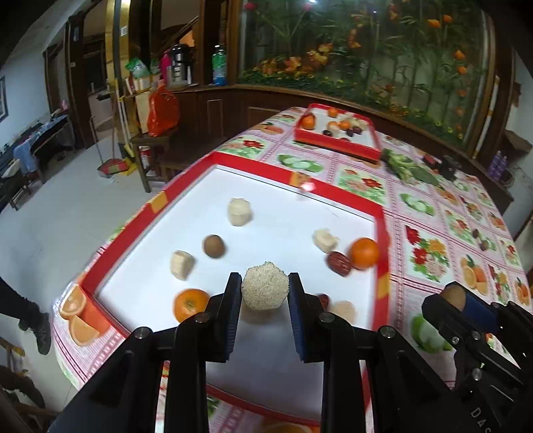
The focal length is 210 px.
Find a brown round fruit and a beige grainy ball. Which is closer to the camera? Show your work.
Brown round fruit: at (214, 245), depth ≈ 18.6 cm
Beige grainy ball: at (264, 290), depth ≈ 11.2 cm
Compare the depths: 11.2 < 18.6
Closer: beige grainy ball
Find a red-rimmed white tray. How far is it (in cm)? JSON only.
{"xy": [379, 216], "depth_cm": 24.6}
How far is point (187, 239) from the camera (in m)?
0.21
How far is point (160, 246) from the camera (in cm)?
20.1
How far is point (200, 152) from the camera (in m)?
1.05
